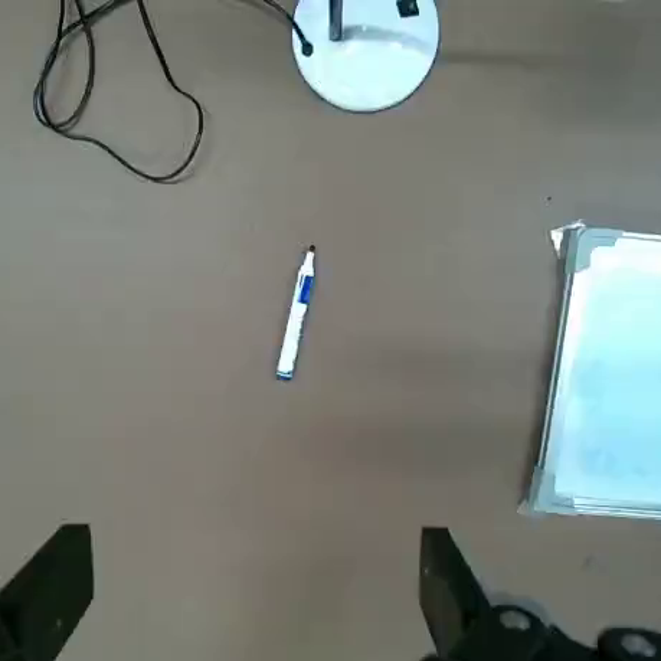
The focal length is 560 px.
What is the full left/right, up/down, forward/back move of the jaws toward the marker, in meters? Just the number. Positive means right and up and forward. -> (0.019, 0.079, 0.406)
